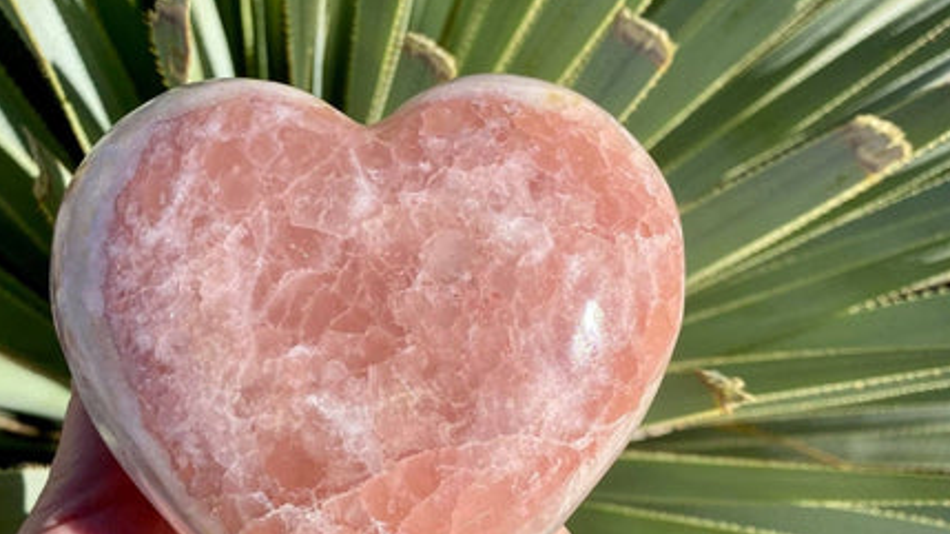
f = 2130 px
Give the depth of the pink calcite heart at <368, 344> relative to the camera.
Depth: 43.4 centimeters.

Guess how far point <151, 140> is from the lens.
About 44.4 centimeters.

Please estimate how far the pink calcite heart at <368, 344> lies from point <151, 140>.
About 6.3 centimeters.

What's the depth of point <446, 165> in this frame?
It's 44.4 centimeters away.

Could you tell me how far apart point <782, 388> and point <446, 165> really are?
Around 16.0 centimeters.

How far is point <782, 388> from where the picture was taken?
56.3 centimeters from the camera.

What's the camera's distance to point <818, 317>?
I'd say 56.3 centimeters.

